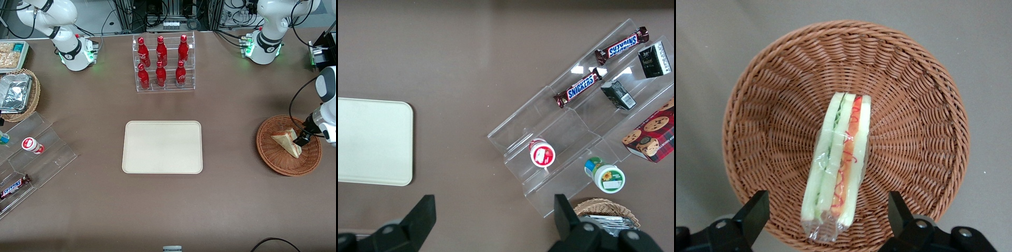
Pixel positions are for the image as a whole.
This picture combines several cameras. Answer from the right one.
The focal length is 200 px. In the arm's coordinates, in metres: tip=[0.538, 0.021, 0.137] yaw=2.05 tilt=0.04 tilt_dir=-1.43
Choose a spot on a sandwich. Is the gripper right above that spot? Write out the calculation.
Sandwich: at (839, 163)
Where the gripper would land: (833, 181)
Error right in the image ≈ 0.006 m
Error up in the image ≈ 0.013 m
Image right, in the arm's axes = (cos(yaw), sin(yaw)) = (cos(2.05), sin(2.05)) = (-0.461, 0.887)
Image up, in the arm's axes = (-sin(yaw), cos(yaw)) = (-0.887, -0.461)
Move = error right × image right + error up × image up = 0.006 × (-0.461, 0.887) + 0.013 × (-0.887, -0.461) = (-0.014, -0.001) m
Target = tip + move = (0.538, 0.021) + (-0.014, -0.001) = (0.524, 0.020) m
Distance to move = √((-0.014)² + (-0.001)²) = 0.014 m
Lined up (within 0.02 m)? 0.014 < 0.02, so yes
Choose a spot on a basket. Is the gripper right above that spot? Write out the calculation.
Basket: at (770, 136)
Where the gripper would land: (833, 181)
Error right in the image ≈ -0.096 m
Error up in the image ≈ 0.023 m
Image right, in the arm's axes = (cos(yaw), sin(yaw)) = (cos(2.05), sin(2.05)) = (-0.461, 0.887)
Image up, in the arm's axes = (-sin(yaw), cos(yaw)) = (-0.887, -0.461)
Move = error right × image right + error up × image up = -0.096 × (-0.461, 0.887) + 0.023 × (-0.887, -0.461) = (0.024, -0.096) m
Target = tip + move = (0.538, 0.021) + (0.024, -0.096) = (0.562, -0.075) m
Distance to move = √(0.024² + (-0.096)²) = 0.099 m
Lined up (within 0.02 m)? 0.099 ≥ 0.02, so no
